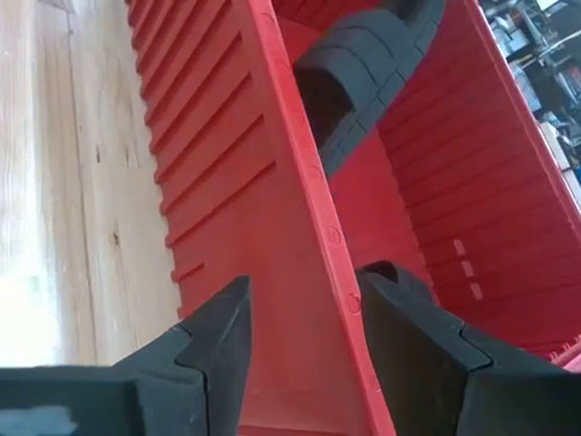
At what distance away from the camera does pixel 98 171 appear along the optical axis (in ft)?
1.08

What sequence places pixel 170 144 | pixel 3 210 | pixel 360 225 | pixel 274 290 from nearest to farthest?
1. pixel 274 290
2. pixel 3 210
3. pixel 170 144
4. pixel 360 225

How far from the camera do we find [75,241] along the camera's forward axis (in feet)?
0.97

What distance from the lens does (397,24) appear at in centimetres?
29.7

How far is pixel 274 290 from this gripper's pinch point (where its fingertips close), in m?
0.11

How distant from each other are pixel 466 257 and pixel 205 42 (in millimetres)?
443

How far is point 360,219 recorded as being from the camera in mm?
546

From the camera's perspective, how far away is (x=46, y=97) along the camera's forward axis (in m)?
0.32

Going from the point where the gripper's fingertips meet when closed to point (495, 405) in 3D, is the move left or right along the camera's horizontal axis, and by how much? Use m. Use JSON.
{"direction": "right", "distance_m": 0.022}

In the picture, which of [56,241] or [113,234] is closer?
[56,241]

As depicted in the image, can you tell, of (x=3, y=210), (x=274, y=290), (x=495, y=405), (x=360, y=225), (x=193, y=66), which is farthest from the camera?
(x=360, y=225)

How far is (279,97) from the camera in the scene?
202 millimetres

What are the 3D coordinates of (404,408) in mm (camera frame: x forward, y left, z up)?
(81, -24, -39)

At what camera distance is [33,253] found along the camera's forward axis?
0.893ft

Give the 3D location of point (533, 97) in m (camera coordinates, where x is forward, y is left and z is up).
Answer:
(2.850, -1.721, 0.855)

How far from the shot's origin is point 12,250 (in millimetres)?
264

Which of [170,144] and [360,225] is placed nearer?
[170,144]

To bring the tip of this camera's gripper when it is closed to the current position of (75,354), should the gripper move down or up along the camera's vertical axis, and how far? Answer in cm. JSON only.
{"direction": "down", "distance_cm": 7.7}

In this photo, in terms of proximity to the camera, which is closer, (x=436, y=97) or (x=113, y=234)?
(x=113, y=234)

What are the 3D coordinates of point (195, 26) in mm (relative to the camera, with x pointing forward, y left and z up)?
(302, 74, 150)

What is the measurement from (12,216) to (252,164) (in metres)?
0.18

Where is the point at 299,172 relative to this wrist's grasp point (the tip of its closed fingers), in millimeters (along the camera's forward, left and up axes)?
(81, 1, 41)

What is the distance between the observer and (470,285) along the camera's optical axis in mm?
551

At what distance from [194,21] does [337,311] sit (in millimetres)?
254

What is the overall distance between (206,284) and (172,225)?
0.07 meters

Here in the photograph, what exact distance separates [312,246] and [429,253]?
0.45 metres

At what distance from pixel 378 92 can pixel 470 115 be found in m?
0.30
